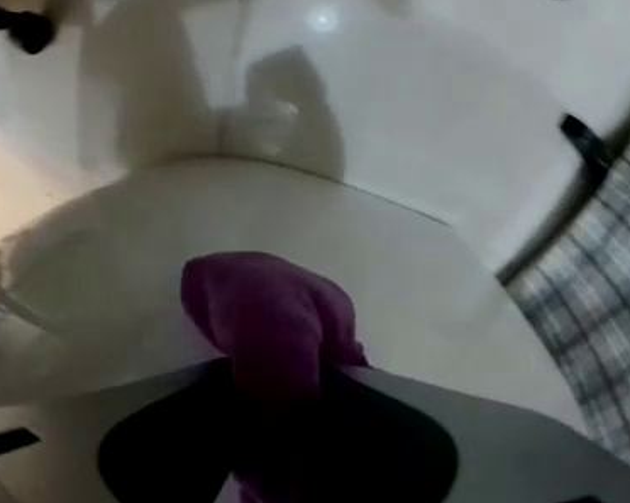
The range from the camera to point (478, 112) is 26.8 centimeters.
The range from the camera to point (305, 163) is 31.6 centimeters.
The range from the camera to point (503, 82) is 24.0 centimeters.
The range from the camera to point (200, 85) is 24.9 centimeters.
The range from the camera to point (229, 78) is 24.7 centimeters.
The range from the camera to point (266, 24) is 21.2 centimeters.
